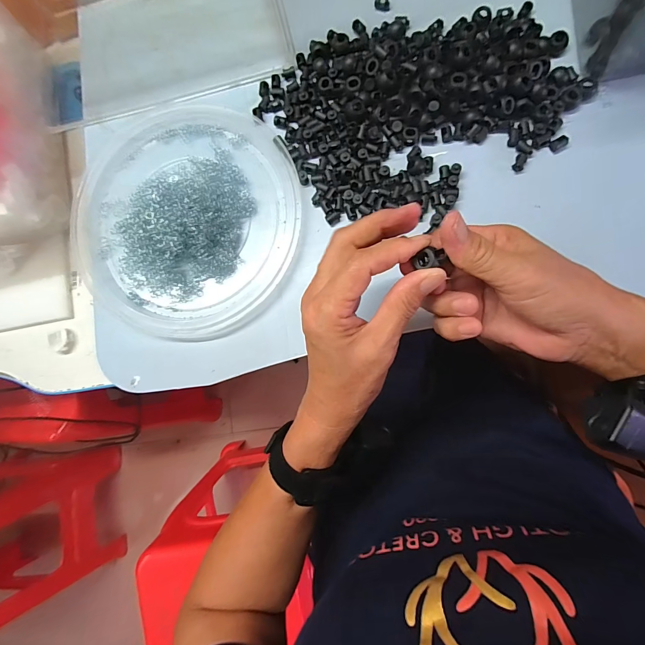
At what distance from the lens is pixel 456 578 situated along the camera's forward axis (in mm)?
197

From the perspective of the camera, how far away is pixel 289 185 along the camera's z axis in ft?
1.121

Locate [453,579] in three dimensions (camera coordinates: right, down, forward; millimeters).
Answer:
(74, 144, 197)

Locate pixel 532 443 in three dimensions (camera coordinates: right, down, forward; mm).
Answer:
(214, 123, 356)

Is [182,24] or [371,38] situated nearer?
[371,38]

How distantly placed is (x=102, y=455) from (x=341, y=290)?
1243 mm

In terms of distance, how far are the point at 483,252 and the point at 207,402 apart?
3.216 feet

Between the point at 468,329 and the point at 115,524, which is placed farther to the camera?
the point at 115,524

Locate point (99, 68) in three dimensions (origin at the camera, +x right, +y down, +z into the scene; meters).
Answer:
(-0.249, -0.284, 0.391)

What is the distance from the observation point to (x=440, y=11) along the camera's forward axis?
33.9 cm

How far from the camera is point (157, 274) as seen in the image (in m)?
0.349

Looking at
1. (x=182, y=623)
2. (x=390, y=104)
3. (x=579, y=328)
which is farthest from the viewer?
(x=390, y=104)

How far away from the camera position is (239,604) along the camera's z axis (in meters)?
0.268

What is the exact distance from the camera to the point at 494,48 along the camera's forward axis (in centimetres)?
31.9

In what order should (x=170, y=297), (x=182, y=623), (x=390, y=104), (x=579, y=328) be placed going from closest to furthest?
(x=579, y=328) < (x=182, y=623) < (x=390, y=104) < (x=170, y=297)

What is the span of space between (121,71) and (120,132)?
2.84 inches

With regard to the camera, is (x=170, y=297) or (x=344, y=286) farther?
(x=170, y=297)

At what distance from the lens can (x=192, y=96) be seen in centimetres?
37.5

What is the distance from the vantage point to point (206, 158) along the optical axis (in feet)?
1.182

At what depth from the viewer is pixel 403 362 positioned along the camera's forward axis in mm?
477

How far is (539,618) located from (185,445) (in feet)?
3.754

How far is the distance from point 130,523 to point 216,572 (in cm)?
111.2

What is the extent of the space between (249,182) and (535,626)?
1.271 feet
